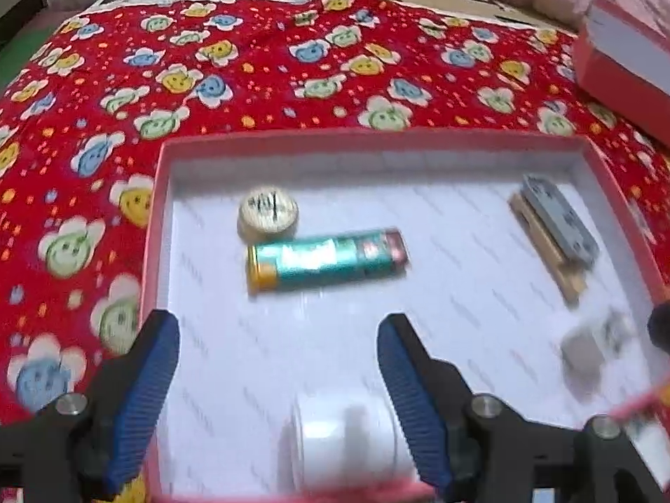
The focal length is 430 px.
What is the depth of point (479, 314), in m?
0.198
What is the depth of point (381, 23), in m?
0.417
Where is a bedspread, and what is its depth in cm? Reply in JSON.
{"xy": [18, 280], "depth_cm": 19.9}
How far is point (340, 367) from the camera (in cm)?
18.3
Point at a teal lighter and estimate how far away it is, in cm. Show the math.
Position in the image: (345, 257)
Edges: (247, 269), (405, 250)
Apparent size = √((405 − 247)² + (269 − 250)²) = 159 px
Actual size ≈ 7.9 cm
Depth = focal length × actual size / apparent size = 430 × 7.9 / 159 = 21.4 cm
